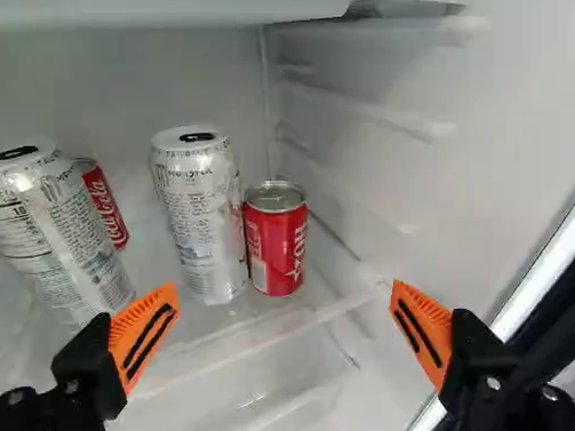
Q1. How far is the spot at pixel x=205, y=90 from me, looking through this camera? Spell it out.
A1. Thirty-seven centimetres

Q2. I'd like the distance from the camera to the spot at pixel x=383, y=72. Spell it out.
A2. Twenty-two centimetres

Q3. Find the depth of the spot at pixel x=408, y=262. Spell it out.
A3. Twenty-five centimetres

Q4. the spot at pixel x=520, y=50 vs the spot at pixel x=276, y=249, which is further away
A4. The spot at pixel x=276, y=249

